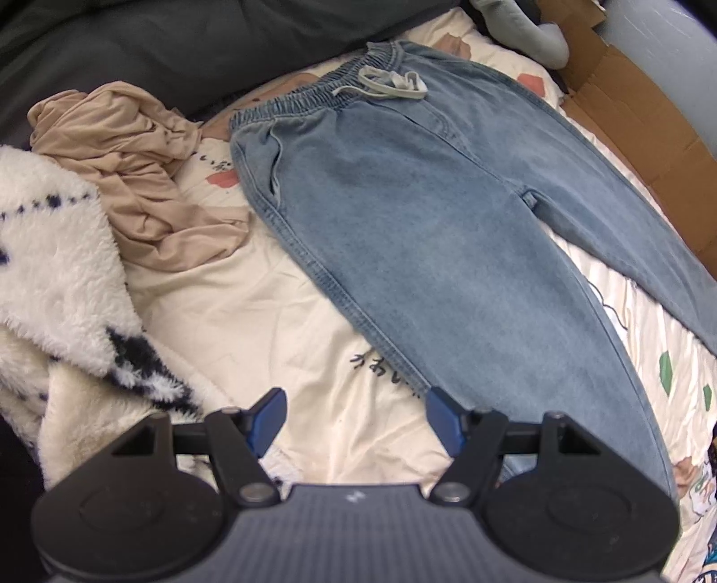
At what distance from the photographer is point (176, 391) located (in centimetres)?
18.4

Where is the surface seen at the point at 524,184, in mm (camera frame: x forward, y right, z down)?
(352, 209, -153)

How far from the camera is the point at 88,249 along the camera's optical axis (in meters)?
0.162

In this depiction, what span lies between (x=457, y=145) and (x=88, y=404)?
0.438 metres

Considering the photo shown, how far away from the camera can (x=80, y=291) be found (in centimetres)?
14.6

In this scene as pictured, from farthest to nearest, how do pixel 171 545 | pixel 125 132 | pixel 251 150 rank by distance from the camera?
pixel 251 150 > pixel 125 132 > pixel 171 545

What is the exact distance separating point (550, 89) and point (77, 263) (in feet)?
2.351

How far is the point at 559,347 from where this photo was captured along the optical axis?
0.969 ft

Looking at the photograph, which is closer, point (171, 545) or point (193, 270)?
point (171, 545)

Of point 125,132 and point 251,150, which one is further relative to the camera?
point 251,150

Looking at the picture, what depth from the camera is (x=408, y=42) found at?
16.03 inches

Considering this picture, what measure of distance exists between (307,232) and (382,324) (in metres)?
0.107

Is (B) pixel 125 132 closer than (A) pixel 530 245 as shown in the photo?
Yes

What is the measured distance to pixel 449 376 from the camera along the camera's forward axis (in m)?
0.268

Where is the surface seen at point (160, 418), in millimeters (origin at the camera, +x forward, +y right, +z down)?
(82, -59, 34)

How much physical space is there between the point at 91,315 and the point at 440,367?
26.2cm

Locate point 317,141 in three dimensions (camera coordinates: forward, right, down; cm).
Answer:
(33.4, -4.3, -18.5)

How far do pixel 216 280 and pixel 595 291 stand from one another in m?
0.441

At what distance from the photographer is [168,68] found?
0.255 m

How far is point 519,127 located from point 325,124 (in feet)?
0.997

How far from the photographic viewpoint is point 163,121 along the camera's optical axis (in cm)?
27.7

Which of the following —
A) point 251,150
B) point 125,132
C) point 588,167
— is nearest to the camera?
point 125,132

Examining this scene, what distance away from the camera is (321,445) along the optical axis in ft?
0.803
